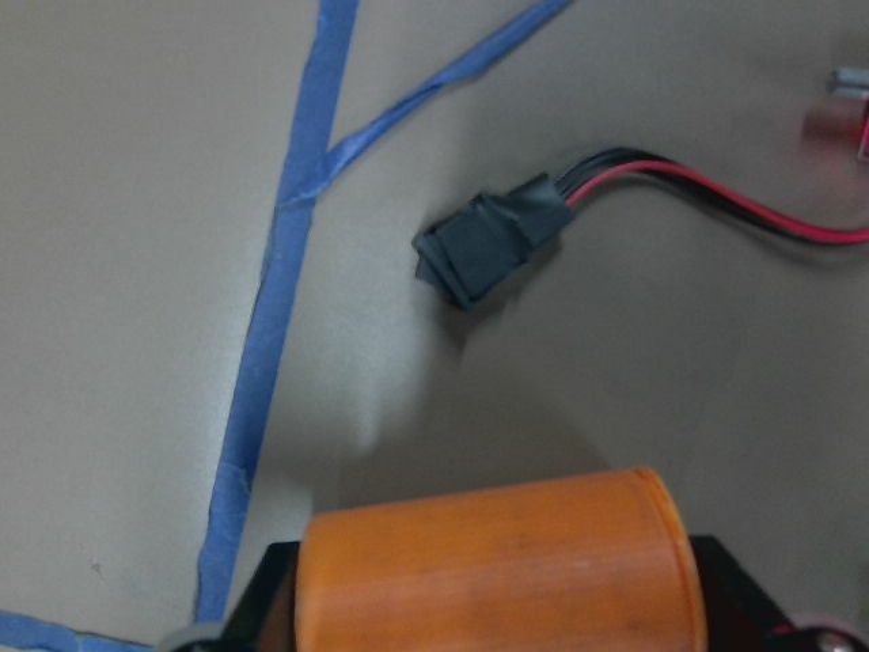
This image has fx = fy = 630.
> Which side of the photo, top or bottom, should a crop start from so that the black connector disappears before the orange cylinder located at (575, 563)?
top
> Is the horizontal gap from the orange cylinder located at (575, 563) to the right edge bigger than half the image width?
no
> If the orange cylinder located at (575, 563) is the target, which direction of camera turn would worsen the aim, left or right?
left
